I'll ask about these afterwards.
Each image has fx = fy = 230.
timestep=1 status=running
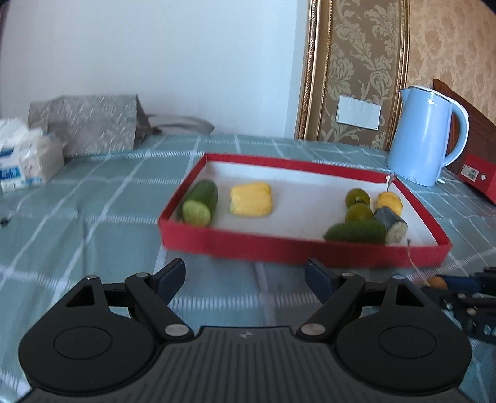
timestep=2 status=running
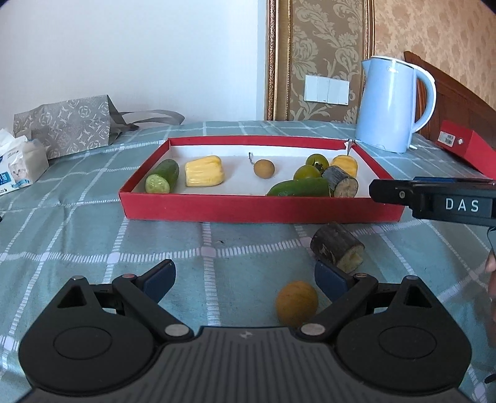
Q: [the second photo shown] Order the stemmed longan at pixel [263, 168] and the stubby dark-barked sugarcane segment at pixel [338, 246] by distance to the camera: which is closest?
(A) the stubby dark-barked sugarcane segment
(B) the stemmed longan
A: (A)
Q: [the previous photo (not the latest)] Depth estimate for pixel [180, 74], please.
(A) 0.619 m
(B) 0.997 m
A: (A)
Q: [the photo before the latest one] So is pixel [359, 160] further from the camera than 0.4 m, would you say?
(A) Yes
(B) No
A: (A)
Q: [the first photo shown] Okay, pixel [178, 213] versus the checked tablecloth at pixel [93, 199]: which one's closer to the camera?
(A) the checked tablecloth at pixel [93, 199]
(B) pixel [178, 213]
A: (B)
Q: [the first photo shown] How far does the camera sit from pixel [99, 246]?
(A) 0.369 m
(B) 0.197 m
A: (B)
